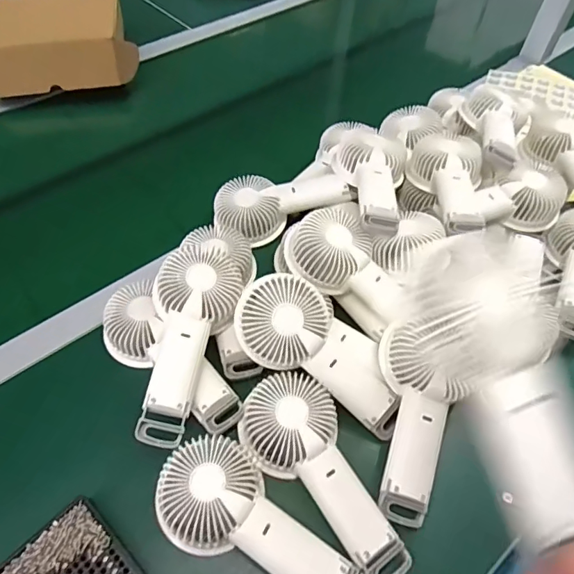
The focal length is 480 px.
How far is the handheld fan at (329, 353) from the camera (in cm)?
44.2
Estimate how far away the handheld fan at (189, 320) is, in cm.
44.8
